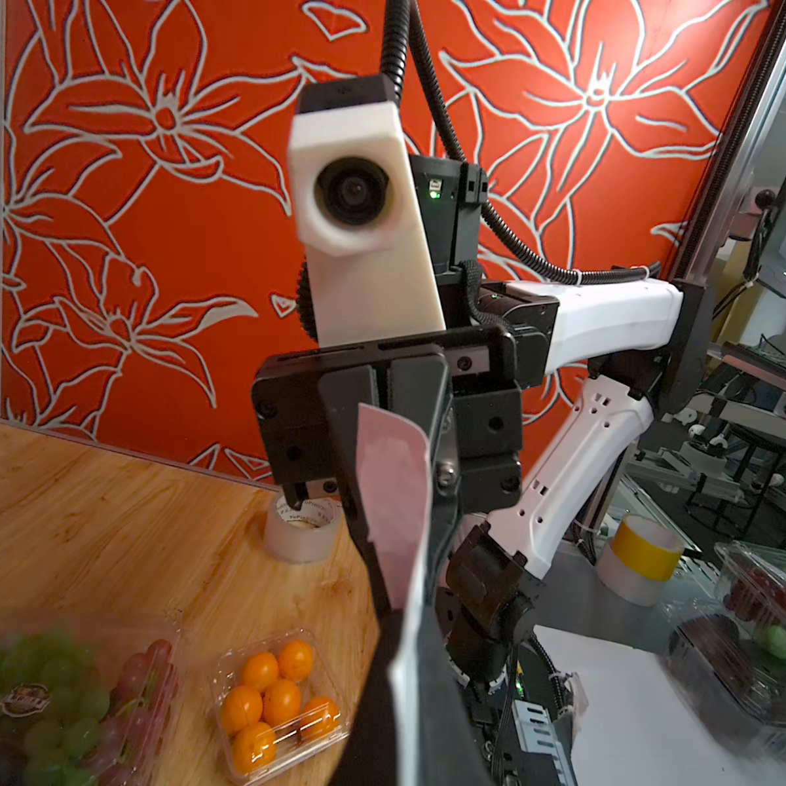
Operator: fingertips—the small sticker seen at column 25, row 699 distance?
a) 12.9cm b) 32.3cm c) 20.4cm d) 8.2cm
Robot: b)
